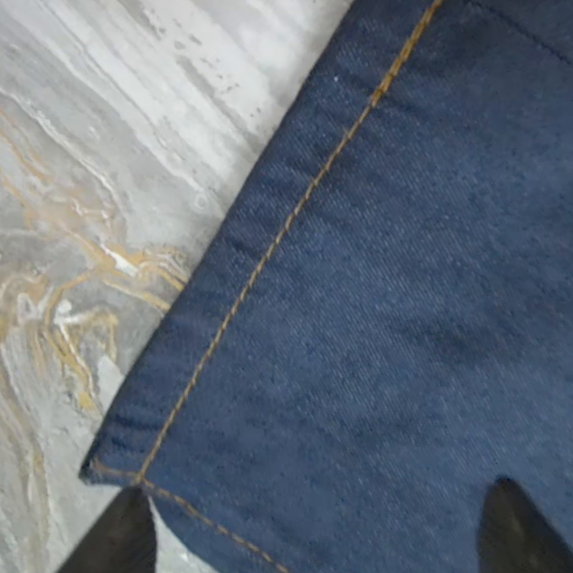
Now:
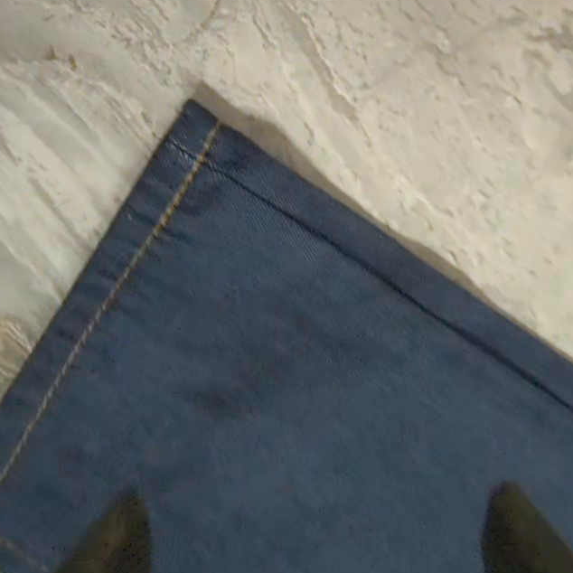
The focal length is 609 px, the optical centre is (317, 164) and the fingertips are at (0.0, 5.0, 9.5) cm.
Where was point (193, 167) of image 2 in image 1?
[436, 0]
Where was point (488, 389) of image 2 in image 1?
out of view
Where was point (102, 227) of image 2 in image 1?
[280, 119]
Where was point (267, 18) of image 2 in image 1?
out of view
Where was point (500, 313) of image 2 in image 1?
out of view
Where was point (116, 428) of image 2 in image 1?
[309, 369]
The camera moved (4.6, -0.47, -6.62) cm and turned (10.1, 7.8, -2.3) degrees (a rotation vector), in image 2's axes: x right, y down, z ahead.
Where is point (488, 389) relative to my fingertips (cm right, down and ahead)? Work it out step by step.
Same point in image 1: out of view, so can't triangulate
Estimated depth: about 20.3 cm
Right of the camera: about 5.7 cm
Down from the camera: about 7.0 cm
From the fingertips = (right, down, depth) - fingertips = (5.7, 7.0, 20.3) - (0.0, 5.0, 9.5) = (5.7, 2.0, 10.8) cm
Between the fingers? no
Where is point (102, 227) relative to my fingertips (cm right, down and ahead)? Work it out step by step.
Same point in image 1: (280, 119)
Lens distortion: small
Corrected for the turn = (280, 119) rotated by (-10.1, -7.8, 2.3) degrees = (195, 224)
Shift in x = 195 - 102 = 93 px
Pixels from centre = 195 - 317 = -122 px
Depth = (focal length * move right - pixels from centre * move ahead) / shift = (609 * 4.6 - (-122) * (-6.62)) / 93 = (2801.4 - 807.64) / 93 = 1993.76 / 93 = 21.4 cm
Right of the camera: about -7.5 cm
Down from the camera: about 2.0 cm
From the fingertips = (right, down, depth) - fingertips = (-7.5, 2.0, 21.4) - (0.0, 5.0, 9.5) = (-7.5, -3.0, 11.9) cm
Between the fingers? no
